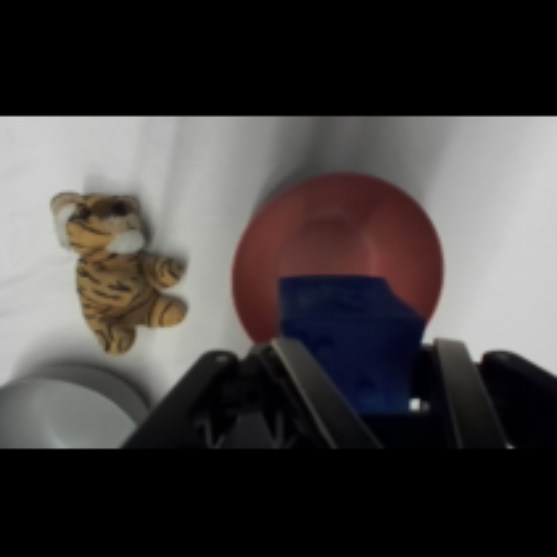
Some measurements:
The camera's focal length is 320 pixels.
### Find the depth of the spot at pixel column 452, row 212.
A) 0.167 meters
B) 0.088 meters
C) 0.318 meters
C

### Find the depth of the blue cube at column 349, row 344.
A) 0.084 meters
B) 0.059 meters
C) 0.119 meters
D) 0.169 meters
C

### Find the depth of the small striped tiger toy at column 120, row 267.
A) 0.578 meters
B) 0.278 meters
B

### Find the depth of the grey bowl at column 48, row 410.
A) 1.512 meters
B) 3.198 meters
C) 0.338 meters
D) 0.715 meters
C

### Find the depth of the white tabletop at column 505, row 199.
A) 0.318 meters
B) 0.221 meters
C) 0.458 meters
A

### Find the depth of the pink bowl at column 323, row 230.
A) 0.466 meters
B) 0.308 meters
B

